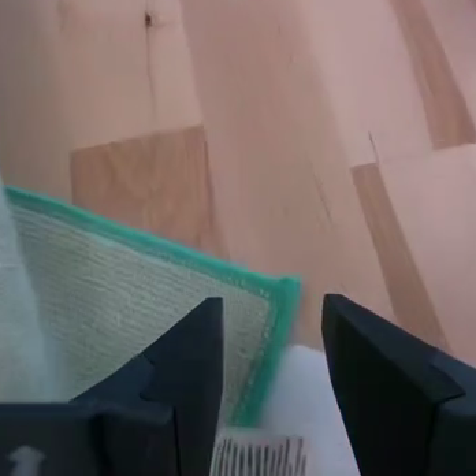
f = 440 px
Nudging the green towel located at column 121, row 281 so it sits nearer the image's vertical centre line means moving it which way, right or left?
right
Splitting the image down the middle, would the left piece hold more or less of the green towel located at column 121, row 281 than the right piece?
more
